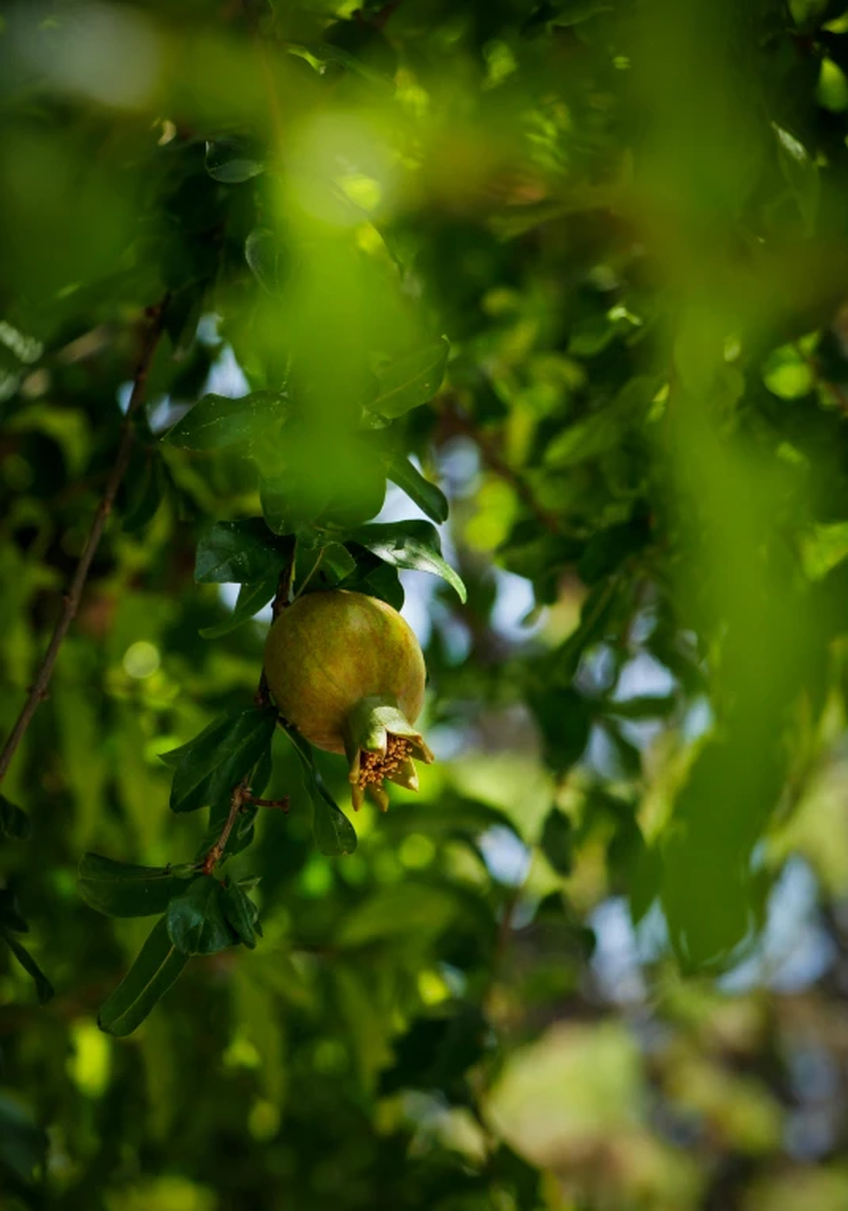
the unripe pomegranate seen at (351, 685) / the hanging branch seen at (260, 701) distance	5.2 cm.
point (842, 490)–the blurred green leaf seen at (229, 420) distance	35.4 cm.
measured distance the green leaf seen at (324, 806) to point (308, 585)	9.1 cm.
